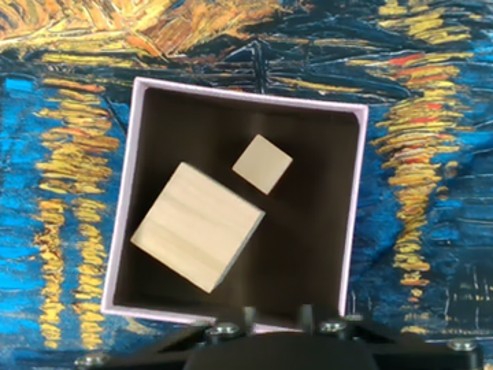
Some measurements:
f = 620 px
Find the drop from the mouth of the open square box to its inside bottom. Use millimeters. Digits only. 61
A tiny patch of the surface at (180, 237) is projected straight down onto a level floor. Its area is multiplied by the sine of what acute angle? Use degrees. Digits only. 89
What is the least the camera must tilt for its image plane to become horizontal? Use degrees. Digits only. 5
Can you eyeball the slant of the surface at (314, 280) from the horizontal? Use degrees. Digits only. 7
